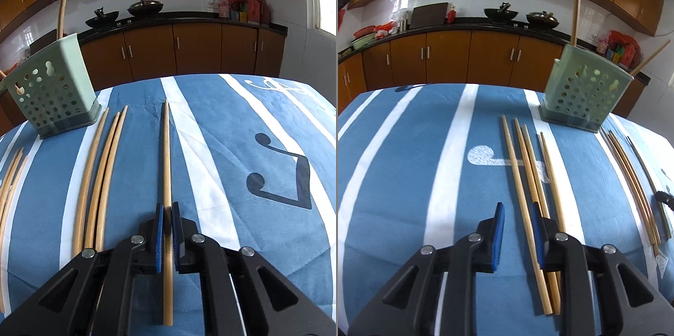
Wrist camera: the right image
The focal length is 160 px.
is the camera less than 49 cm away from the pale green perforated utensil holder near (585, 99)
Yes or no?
Yes.

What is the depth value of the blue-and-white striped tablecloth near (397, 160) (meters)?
0.17 m or so.

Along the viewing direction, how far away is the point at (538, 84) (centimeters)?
Maybe 128 cm.

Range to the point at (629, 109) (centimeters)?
I'd estimate 142 cm.

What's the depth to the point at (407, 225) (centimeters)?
12 cm.

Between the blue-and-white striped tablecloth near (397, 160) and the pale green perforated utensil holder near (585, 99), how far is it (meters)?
roughly 0.30 m

